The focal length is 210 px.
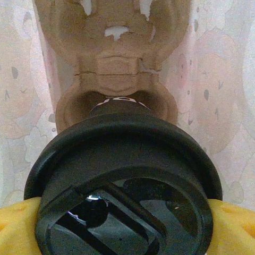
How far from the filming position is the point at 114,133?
0.262 feet

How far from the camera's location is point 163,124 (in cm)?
8.2

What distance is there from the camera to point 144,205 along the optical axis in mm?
73

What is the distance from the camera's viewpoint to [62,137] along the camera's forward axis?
0.263 feet

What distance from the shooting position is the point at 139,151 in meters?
0.07

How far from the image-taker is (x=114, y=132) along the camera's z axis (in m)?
0.08

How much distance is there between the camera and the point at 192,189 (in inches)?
2.83

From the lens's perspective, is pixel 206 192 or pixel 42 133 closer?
pixel 206 192

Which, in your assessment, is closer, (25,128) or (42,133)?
(25,128)

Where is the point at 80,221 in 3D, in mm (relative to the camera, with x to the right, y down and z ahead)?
(-16, 33, 72)

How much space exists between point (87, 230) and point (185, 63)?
0.474ft

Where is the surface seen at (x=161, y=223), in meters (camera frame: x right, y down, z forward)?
(0.012, 0.035, 0.076)

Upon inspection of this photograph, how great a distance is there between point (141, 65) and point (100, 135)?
0.11 m

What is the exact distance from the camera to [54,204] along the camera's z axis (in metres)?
0.07

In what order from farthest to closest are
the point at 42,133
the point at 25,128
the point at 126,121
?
1. the point at 42,133
2. the point at 25,128
3. the point at 126,121

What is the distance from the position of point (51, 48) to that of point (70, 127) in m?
0.10

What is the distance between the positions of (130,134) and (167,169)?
20mm

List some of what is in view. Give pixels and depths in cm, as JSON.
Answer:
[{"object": "takeout coffee", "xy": [123, 176], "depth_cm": 6.7}, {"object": "brown pulp carrier", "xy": [113, 69], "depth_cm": 16.9}]
